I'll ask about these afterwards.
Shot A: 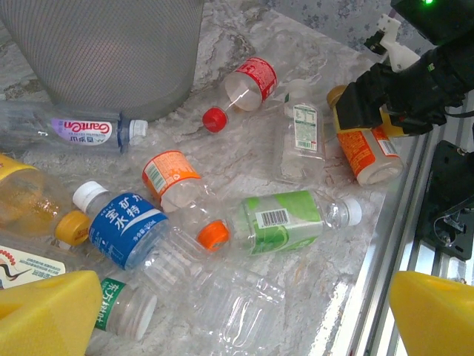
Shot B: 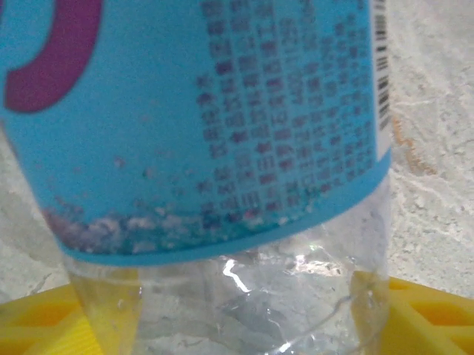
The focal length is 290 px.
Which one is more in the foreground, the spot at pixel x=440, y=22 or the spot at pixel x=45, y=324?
The spot at pixel x=45, y=324
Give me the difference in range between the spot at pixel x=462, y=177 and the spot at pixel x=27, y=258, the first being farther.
2.6 cm
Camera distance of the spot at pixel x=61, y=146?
4.8 cm
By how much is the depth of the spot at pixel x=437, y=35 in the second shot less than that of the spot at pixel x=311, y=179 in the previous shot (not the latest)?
28.9 cm
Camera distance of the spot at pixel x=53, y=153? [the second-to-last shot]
35.1 cm
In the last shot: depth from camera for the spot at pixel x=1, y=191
9.4 cm
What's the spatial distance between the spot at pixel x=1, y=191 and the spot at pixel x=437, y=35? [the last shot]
16.6 cm
